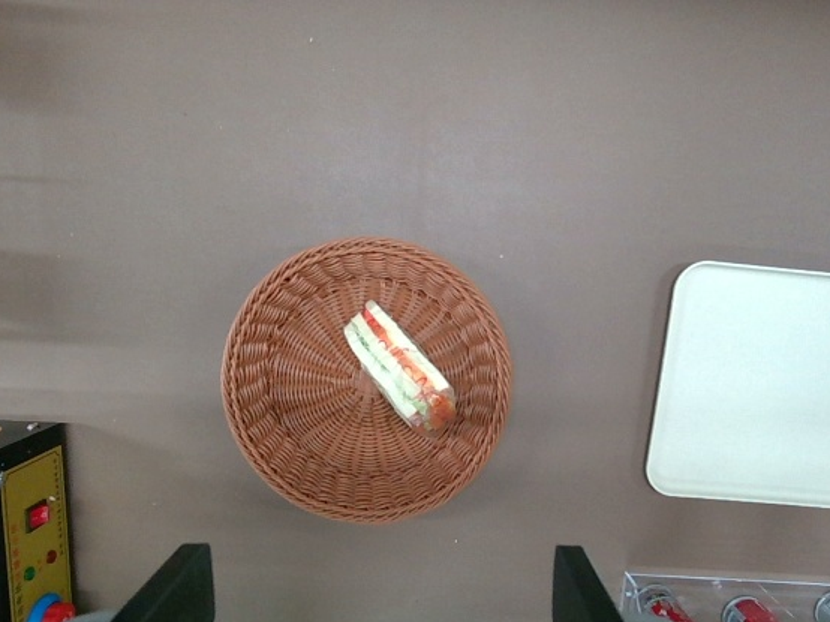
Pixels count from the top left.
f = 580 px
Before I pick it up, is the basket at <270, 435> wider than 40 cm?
no

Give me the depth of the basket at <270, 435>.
618 mm

